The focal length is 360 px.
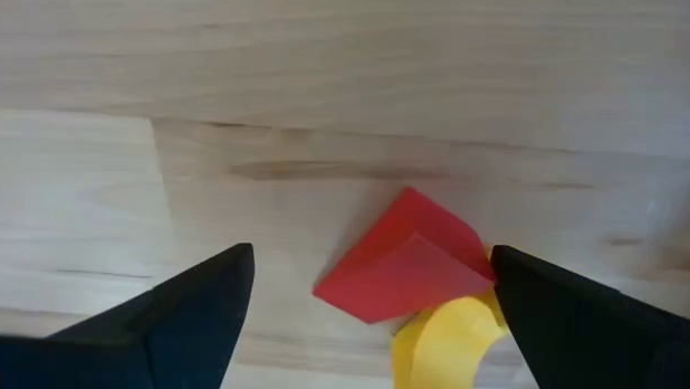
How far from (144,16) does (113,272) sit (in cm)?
10.7

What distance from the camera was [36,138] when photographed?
121 millimetres

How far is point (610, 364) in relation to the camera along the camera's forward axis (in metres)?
0.065

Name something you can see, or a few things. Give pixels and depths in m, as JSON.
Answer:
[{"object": "red block", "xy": [401, 269], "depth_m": 0.111}]

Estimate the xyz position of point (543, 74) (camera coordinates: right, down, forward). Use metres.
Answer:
(0.055, -0.033, 0.100)

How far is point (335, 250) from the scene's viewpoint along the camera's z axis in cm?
13.8

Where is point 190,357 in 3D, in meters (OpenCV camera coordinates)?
(-0.031, 0.032, 0.070)

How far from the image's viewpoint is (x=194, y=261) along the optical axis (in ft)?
0.477

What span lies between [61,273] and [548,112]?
7.79 inches

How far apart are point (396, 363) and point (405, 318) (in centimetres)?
1.8

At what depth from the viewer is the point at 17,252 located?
14.9 centimetres

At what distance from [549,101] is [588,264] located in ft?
0.221

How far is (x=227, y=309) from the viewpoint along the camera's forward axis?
0.085 m

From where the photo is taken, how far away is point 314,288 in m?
0.146

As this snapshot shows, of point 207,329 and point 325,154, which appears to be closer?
point 207,329

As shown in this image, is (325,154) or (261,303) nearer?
(325,154)

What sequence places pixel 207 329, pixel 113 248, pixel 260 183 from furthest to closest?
pixel 113 248 > pixel 260 183 > pixel 207 329

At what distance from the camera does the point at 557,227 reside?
0.126 m
